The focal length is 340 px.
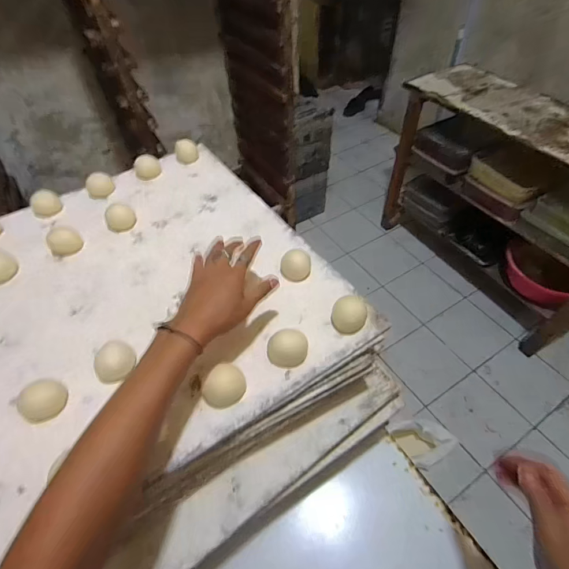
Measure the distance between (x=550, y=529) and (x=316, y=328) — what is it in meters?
0.308

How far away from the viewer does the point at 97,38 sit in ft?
3.425

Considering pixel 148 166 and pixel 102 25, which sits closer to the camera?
pixel 148 166

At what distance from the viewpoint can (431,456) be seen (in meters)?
0.995

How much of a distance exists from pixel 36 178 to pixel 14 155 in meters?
0.129

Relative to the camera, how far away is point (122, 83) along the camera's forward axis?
112.9 centimetres

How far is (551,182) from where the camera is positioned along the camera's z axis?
120.2cm

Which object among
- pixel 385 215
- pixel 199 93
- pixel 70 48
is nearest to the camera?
pixel 70 48

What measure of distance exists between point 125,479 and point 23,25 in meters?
1.861

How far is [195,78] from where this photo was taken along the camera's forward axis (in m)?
1.803

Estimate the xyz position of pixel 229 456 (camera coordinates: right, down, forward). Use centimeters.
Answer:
(-7.4, 23.2, 44.2)

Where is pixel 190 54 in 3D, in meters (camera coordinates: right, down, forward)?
(-0.450, -1.099, 1.710)

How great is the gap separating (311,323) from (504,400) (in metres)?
1.353

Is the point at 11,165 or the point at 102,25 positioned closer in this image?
the point at 102,25

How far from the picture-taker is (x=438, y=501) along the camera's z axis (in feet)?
1.770

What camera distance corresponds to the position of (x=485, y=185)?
1.448 m

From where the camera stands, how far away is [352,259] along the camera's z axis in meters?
1.967

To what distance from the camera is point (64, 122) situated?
1677mm

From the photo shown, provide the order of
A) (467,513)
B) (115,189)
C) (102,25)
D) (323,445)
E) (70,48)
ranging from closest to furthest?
(323,445)
(115,189)
(102,25)
(467,513)
(70,48)

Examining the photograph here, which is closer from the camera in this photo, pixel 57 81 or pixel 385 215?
pixel 57 81

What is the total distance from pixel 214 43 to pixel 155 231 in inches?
61.71

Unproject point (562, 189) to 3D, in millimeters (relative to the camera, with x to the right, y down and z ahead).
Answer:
(941, -314, 1181)

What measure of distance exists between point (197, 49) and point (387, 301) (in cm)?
156.9
